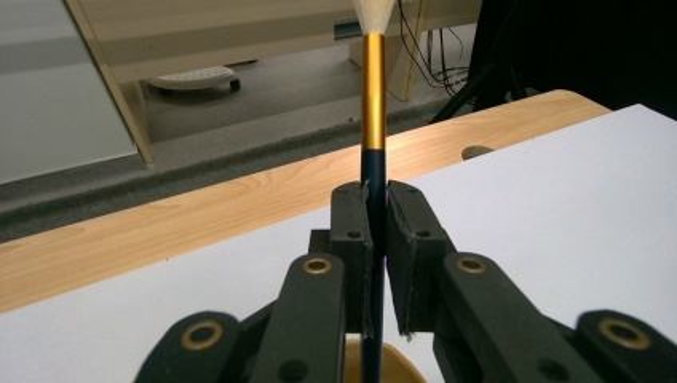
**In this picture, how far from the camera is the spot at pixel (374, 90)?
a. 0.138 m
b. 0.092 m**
b

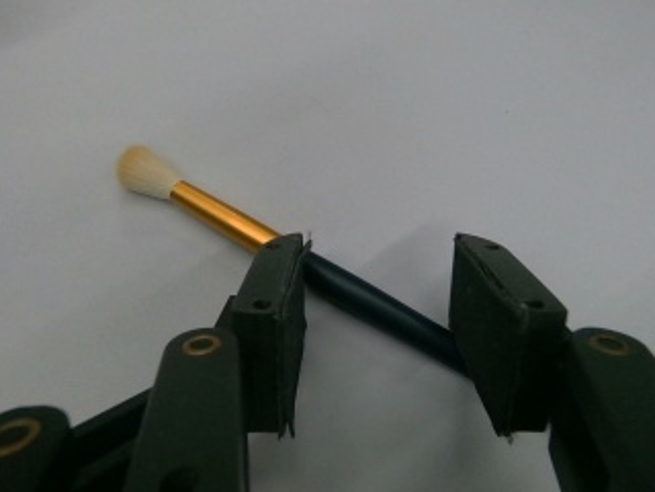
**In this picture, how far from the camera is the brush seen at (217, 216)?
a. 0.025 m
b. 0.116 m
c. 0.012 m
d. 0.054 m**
b

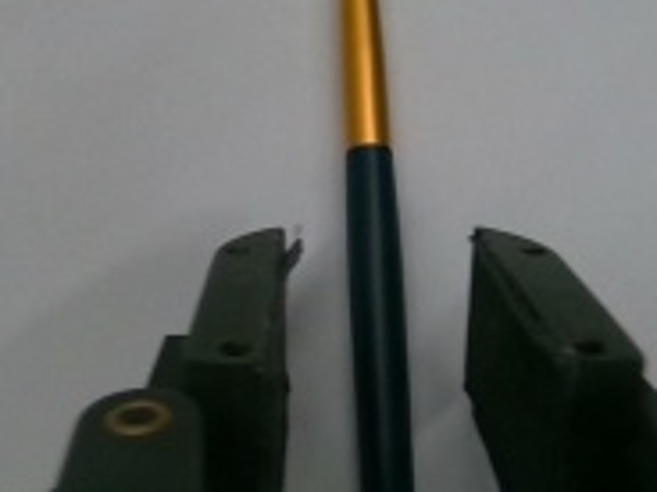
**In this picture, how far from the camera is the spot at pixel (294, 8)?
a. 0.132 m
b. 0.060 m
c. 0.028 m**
a

